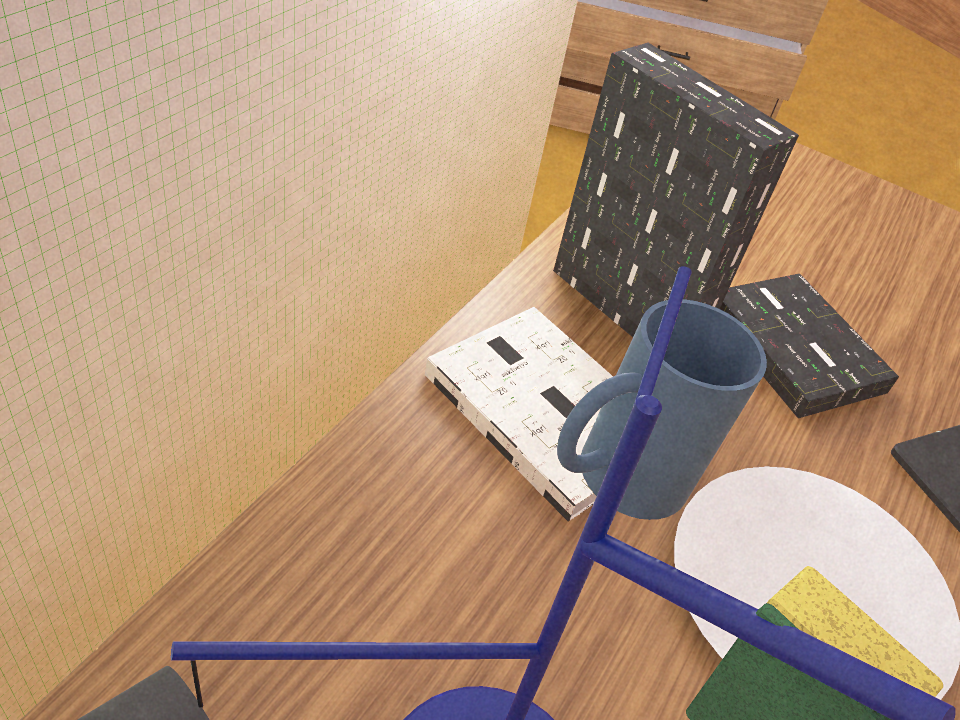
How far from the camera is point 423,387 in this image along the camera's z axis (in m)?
0.891

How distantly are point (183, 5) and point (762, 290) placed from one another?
68.0 cm

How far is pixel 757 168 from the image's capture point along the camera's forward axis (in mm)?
784

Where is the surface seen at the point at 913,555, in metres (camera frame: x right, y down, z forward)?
(0.395, 0.178, 0.814)

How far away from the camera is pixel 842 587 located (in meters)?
0.792

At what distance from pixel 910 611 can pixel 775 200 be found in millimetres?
630

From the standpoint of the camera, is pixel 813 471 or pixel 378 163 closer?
pixel 813 471

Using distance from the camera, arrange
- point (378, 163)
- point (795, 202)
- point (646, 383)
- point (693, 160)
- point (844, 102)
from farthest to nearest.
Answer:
point (844, 102), point (795, 202), point (378, 163), point (693, 160), point (646, 383)

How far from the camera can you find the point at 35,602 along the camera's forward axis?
0.959m

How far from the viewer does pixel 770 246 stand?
3.778 feet

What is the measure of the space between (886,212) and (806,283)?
290 millimetres

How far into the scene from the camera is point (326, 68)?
94.5 centimetres

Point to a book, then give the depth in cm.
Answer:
[524,398], 86.6 cm

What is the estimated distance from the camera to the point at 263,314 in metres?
1.074

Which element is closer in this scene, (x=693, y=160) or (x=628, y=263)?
(x=693, y=160)

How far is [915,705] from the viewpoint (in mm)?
289

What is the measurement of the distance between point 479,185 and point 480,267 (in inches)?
8.72

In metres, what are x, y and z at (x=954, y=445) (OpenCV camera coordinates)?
(0.493, 0.089, 0.928)
